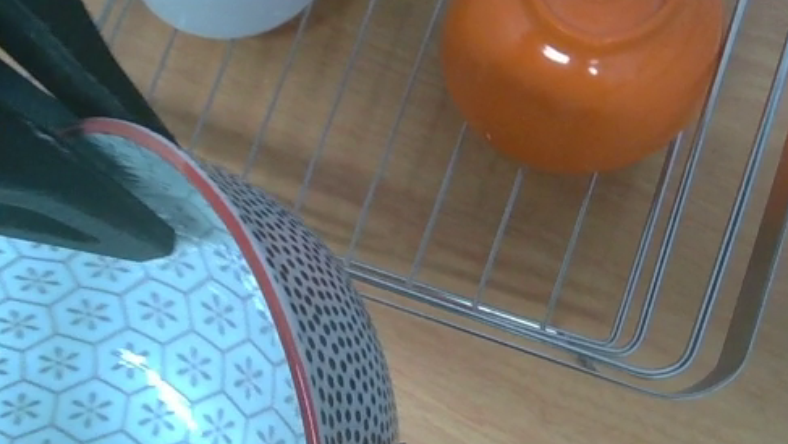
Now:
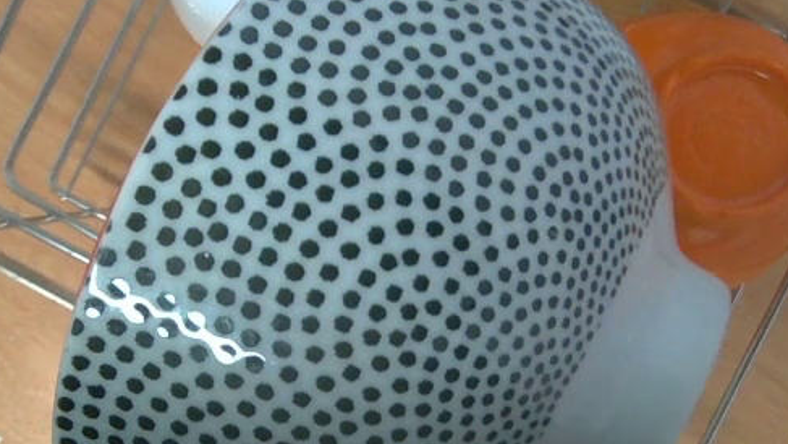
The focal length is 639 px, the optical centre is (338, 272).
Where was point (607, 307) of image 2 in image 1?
out of view
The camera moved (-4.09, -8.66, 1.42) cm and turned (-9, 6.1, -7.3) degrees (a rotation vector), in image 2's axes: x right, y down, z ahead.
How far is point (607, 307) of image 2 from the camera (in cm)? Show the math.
Match in image 1: out of view, so can't triangulate
Depth ≈ 7.2 cm
